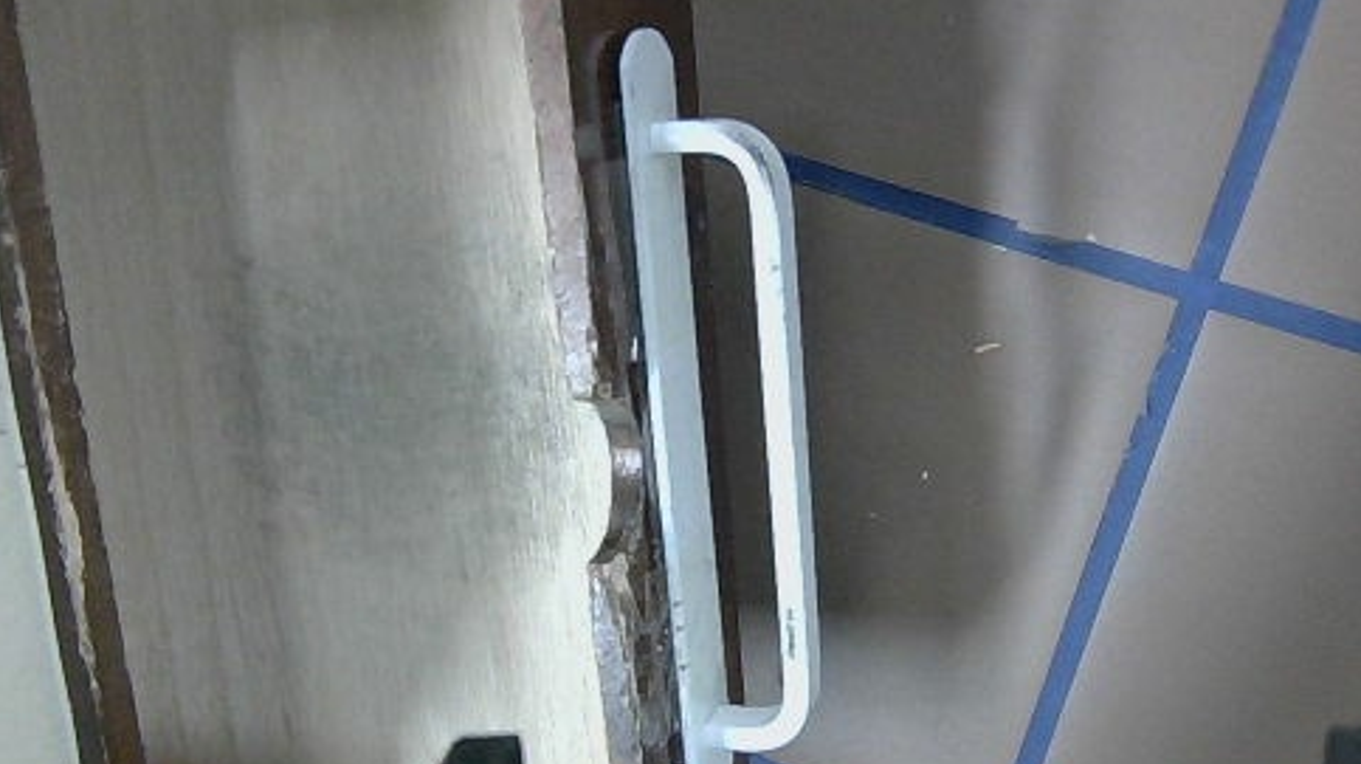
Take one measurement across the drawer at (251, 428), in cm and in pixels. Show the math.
Real size ≈ 15.7 cm
Endpoints: (25, 446), (646, 398)
Size in the image = √((646 - 25)² + (446 - 398)²) = 623 px
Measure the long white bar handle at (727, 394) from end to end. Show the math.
Real size ≈ 16.4 cm
Endpoints: (704, 120), (758, 752)
Size in the image = √((758 - 704)² + (752 - 120)²) = 634 px
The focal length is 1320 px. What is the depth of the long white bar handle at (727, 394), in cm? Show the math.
Depth = focal length × real size / size in the image = 1320 × 16.4 / 634 = 34.1 cm
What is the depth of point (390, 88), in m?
0.36
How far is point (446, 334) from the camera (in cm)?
38.2
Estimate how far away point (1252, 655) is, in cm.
45.7
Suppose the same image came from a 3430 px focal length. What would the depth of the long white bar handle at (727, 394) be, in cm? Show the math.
Depth = focal length × real size / size in the image = 3430 × 16.4 / 634 = 88.7 cm
